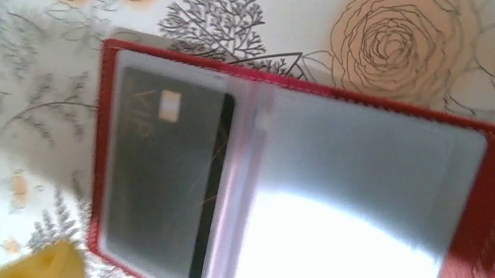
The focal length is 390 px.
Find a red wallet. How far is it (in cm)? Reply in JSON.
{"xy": [256, 192], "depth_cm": 13.7}
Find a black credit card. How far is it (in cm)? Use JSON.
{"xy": [169, 141], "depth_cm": 14.9}
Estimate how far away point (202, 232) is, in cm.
15.0
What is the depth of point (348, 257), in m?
0.13
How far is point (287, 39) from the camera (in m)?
0.13
